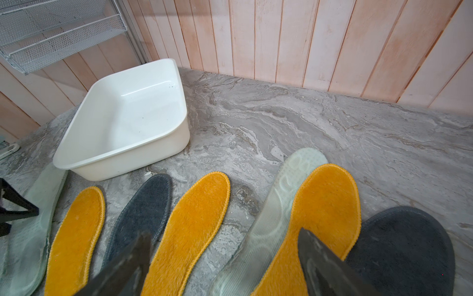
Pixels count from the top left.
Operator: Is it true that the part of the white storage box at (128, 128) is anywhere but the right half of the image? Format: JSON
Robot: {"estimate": "yes"}
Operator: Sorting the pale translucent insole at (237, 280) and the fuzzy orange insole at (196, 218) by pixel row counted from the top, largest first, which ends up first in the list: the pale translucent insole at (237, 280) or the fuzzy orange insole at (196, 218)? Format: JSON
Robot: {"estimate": "the pale translucent insole"}
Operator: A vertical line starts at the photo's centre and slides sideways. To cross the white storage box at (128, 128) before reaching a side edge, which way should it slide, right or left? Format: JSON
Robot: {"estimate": "left"}
